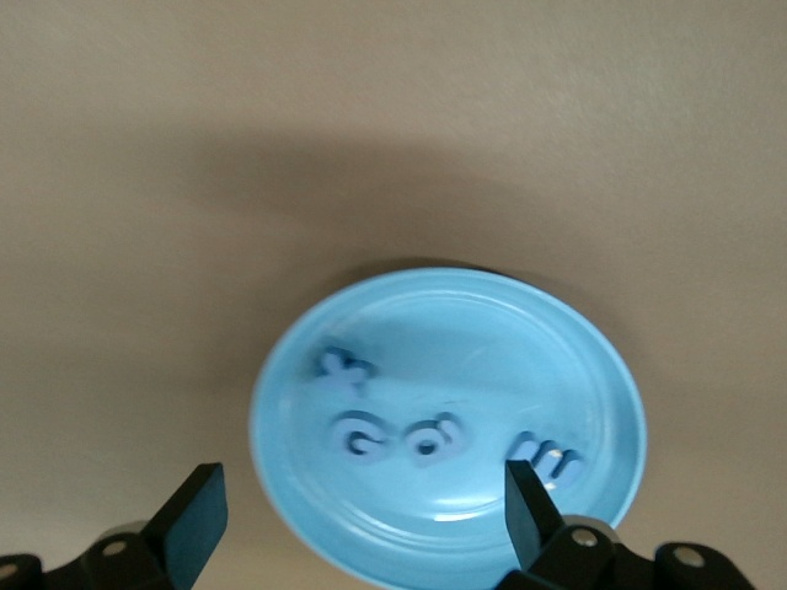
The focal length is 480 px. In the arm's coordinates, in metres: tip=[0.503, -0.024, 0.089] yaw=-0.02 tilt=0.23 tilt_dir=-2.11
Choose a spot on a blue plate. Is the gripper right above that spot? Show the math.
Blue plate: pixel (422, 377)
Going straight down, the gripper lands at: (393, 357)
Error right in the picture ≈ 0.015 m
Error up in the picture ≈ -0.012 m
Picture right, in the arm's axes = (cos(yaw), sin(yaw)) = (cos(-0.02), sin(-0.02)) = (1.000, -0.020)
Picture up, in the arm's axes = (-sin(yaw), cos(yaw)) = (0.020, 1.000)
Move = error right × picture right + error up × picture up = 0.015 × (1.000, -0.020) + (-0.012) × (0.020, 1.000) = (0.015, -0.012) m
New position = tip + move = (0.503, -0.024) + (0.015, -0.012) = (0.518, -0.036) m
Distance to move = √(0.015² + (-0.012)²) = 0.019 m
Lined up (within 0.02 m)? 0.019 < 0.02, so yes
